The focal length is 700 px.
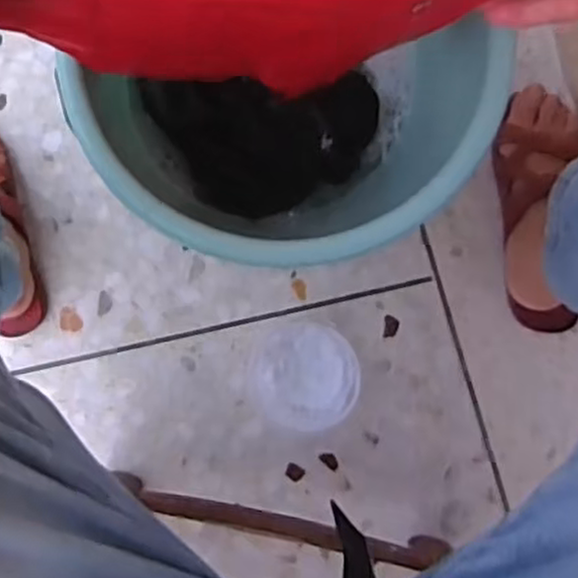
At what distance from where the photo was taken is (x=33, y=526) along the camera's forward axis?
372mm

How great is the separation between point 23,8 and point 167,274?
1.465 ft

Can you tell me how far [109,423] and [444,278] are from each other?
0.41 metres

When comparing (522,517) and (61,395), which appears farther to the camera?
(61,395)

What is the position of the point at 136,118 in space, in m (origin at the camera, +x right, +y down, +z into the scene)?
(-0.142, -0.159, 0.631)

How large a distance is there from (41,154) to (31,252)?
113mm

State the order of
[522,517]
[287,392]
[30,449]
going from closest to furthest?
[30,449]
[522,517]
[287,392]

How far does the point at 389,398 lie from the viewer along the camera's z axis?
2.718 feet

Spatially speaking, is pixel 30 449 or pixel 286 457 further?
pixel 286 457

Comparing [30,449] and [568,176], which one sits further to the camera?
[568,176]

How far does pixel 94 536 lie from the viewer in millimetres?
392

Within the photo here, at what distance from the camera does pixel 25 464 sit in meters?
0.37

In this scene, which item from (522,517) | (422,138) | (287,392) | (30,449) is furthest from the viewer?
(287,392)

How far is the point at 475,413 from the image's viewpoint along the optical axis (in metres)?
0.84

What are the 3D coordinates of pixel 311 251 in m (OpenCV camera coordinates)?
(0.014, -0.029, 0.523)

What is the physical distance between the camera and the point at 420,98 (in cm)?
64.7

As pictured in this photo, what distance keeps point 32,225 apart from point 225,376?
0.28m

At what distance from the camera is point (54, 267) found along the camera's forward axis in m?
0.78

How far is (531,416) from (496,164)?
272mm

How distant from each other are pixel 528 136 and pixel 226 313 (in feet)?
1.22

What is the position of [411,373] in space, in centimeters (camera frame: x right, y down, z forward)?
(12.7, 8.6, 82.7)

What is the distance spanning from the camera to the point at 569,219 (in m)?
0.67

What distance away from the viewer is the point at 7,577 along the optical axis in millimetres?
365
